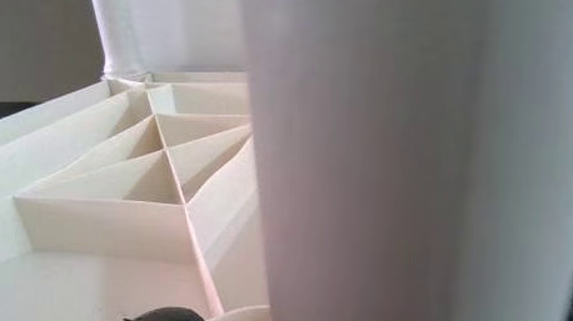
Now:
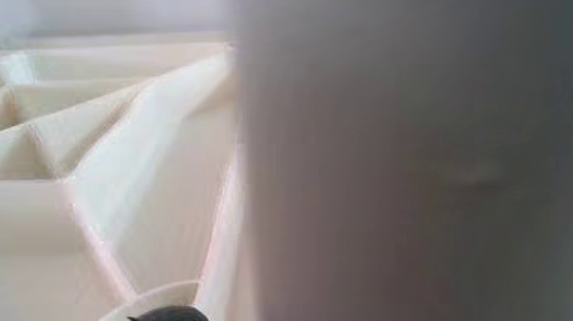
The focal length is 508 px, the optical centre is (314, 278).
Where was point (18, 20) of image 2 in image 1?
[171, 58]
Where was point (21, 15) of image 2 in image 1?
[174, 54]
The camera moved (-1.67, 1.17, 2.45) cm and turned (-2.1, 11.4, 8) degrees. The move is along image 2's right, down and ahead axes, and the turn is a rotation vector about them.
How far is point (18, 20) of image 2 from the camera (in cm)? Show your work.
In image 1: (171, 58)
Lens distortion: small
With the camera's turn undone = (171, 58) rotated by (2.1, -11.4, -8) degrees = (15, 47)
Shift in y = 47 - 20 = 27 px
Pixels from centre = 47 - 278 = -231 px
Depth = (focal length × move down - pixels from centre × move ahead) / shift = (508 × 1.17 - (-231) × 2.45) / 27 = (594.36 - (-565.95)) / 27 = 1160.31 / 27 = 43.0 cm
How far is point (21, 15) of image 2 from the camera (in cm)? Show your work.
In image 1: (174, 54)
Lens distortion: small
With the camera's turn undone = (174, 54) rotated by (2.1, -11.4, -8) degrees = (18, 42)
Shift in y = 42 - 15 = 27 px
Pixels from centre = 42 - 278 = -236 px
Depth = (focal length × move down - pixels from centre × move ahead) / shift = (508 × 1.17 - (-236) × 2.45) / 27 = (594.36 - (-578.2)) / 27 = 1172.56 / 27 = 43.4 cm
